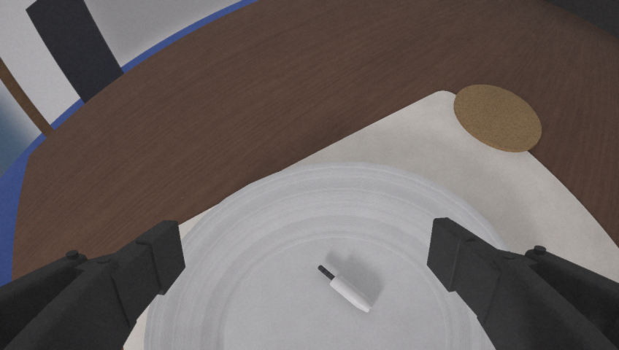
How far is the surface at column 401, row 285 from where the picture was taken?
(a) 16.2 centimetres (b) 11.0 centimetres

a

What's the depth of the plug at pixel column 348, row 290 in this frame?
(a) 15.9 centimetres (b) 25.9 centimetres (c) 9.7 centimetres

a

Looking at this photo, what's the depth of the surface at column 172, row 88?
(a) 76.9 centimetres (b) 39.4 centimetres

b

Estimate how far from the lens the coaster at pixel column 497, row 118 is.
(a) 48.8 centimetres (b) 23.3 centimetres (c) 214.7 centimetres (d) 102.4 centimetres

b

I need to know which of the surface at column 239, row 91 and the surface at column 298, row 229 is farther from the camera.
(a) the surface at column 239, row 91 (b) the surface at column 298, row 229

a

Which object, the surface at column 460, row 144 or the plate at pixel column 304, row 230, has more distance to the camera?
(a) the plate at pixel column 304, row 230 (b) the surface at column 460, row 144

b

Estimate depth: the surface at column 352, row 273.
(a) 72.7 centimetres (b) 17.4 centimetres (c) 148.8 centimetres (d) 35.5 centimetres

b

